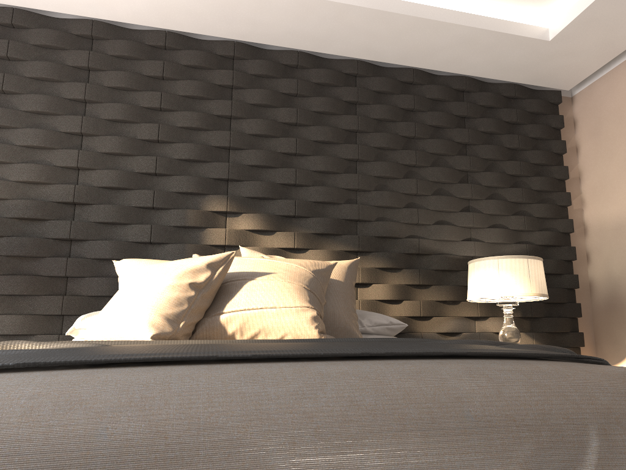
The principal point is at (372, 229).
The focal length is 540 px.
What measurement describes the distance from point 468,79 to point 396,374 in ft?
10.2

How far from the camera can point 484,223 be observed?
365 cm

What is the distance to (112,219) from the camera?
9.61ft

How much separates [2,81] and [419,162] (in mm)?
2430

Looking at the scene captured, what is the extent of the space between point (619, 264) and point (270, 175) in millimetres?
2375

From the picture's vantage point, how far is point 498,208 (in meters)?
3.68

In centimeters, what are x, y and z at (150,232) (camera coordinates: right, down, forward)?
(-123, 1, 298)

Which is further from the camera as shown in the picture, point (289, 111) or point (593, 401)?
point (289, 111)

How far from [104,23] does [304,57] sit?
118 cm

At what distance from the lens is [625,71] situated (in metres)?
3.65

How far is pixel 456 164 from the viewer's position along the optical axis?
3680mm

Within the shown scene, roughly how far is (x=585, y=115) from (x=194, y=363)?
367 cm

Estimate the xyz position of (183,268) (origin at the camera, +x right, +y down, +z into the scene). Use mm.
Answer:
(-705, 144, 2004)

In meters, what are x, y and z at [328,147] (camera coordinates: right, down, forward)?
(-0.28, -0.53, 3.44)

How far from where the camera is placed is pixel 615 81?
12.3 ft

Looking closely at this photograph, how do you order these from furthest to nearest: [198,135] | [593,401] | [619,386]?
[198,135], [619,386], [593,401]

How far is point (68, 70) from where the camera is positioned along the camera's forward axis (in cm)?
304

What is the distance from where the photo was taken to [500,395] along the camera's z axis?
1.13m

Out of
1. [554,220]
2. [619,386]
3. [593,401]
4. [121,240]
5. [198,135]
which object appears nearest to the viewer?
[593,401]

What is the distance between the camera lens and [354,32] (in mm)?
3299

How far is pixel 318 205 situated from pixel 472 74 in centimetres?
150

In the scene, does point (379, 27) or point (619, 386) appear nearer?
point (619, 386)

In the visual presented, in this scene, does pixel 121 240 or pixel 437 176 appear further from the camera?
pixel 437 176
